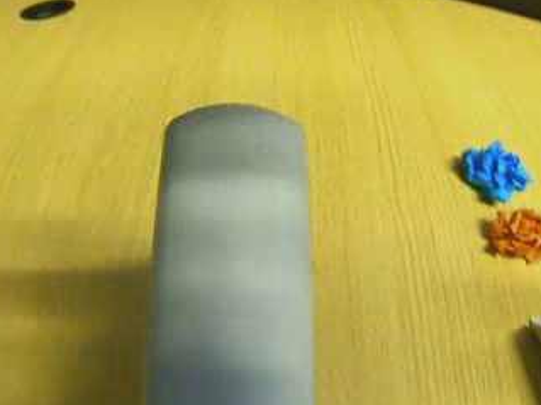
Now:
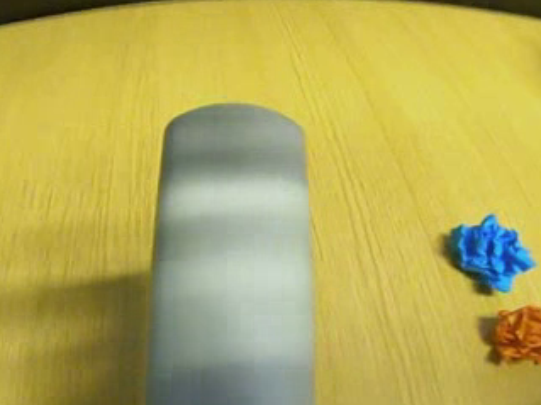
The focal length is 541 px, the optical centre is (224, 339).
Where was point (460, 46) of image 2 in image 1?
[499, 41]
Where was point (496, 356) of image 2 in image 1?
[491, 248]
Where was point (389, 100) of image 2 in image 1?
[427, 67]
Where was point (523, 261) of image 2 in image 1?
[522, 178]
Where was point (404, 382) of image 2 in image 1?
[408, 258]
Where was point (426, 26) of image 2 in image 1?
[472, 22]
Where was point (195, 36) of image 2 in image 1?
[267, 0]
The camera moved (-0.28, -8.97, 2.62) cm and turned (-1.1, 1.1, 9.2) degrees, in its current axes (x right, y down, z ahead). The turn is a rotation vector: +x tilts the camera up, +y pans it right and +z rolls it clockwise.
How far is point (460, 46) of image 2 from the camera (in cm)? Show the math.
Same point in image 1: (499, 41)
Lens distortion: too large to triangulate
Estimated depth ≈ 39.6 cm
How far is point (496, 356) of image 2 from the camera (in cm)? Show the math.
Same point in image 1: (491, 248)
Lens distortion: too large to triangulate
Estimated depth ≈ 24.6 cm
